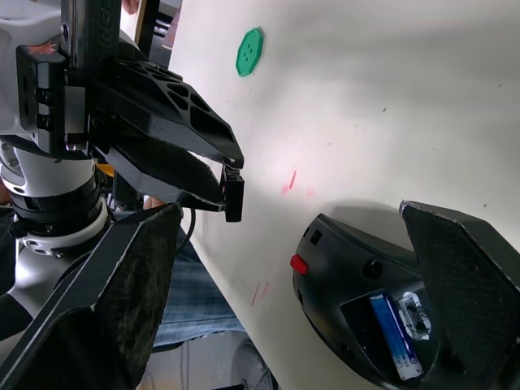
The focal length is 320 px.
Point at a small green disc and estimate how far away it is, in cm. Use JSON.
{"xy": [249, 50], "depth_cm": 30.2}
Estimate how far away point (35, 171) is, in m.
0.206
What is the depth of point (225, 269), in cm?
30.5
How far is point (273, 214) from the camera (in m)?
0.246
